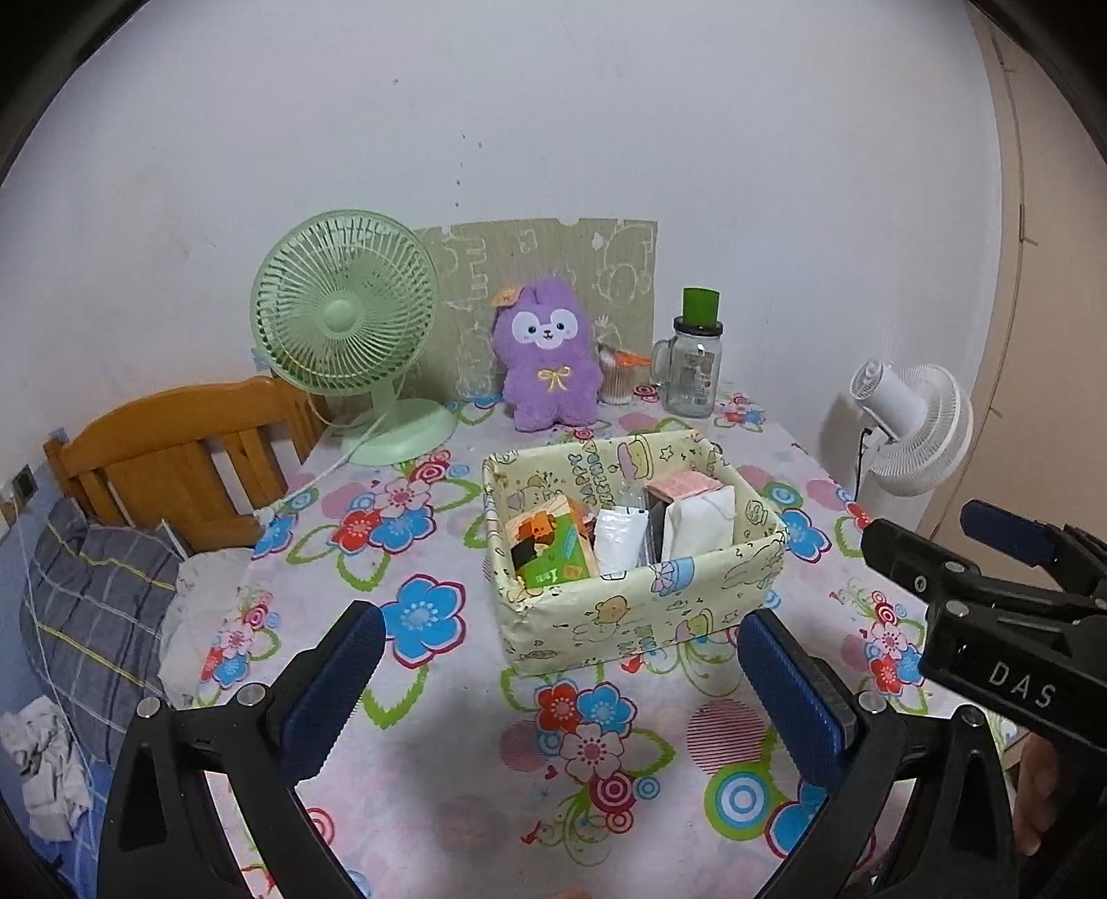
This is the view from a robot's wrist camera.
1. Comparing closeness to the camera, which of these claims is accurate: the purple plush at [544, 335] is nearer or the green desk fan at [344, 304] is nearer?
The green desk fan is nearer.
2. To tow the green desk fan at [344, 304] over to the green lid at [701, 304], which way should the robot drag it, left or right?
Right.
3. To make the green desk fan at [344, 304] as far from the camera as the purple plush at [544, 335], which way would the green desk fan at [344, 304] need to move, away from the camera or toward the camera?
Away from the camera.
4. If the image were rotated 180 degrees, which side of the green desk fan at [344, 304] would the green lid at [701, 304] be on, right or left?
Left.
